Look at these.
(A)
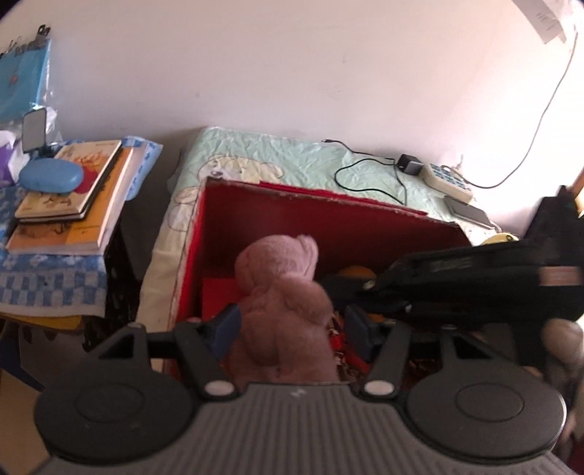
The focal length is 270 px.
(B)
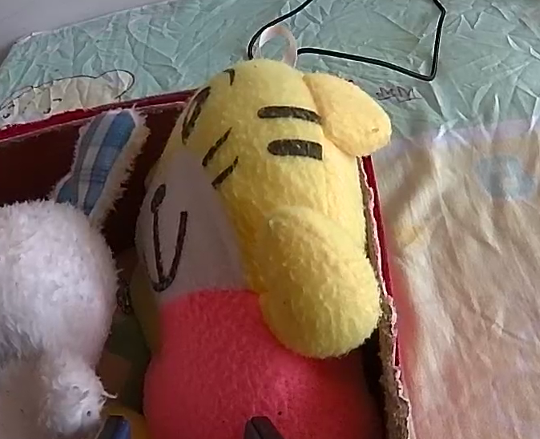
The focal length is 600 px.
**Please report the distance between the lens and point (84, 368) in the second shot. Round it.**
About 7 inches

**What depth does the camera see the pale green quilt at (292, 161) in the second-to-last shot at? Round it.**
About 22 inches

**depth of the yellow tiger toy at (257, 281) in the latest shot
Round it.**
About 7 inches

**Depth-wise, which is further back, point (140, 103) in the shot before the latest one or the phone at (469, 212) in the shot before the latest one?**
The phone at (469, 212) in the shot before the latest one

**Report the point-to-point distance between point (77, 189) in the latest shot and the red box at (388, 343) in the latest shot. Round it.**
About 5 inches

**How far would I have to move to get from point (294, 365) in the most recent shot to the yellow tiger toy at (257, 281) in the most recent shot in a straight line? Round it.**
About 1 inch

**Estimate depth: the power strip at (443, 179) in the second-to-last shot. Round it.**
About 26 inches

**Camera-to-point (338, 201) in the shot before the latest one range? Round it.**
About 10 inches

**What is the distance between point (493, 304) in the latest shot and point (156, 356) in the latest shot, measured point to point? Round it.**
About 8 inches

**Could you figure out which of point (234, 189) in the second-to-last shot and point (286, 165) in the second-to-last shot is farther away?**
Point (286, 165) in the second-to-last shot

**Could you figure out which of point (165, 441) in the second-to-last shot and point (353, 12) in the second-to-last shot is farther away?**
Point (353, 12) in the second-to-last shot

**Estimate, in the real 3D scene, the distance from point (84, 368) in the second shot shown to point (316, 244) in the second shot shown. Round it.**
About 3 inches

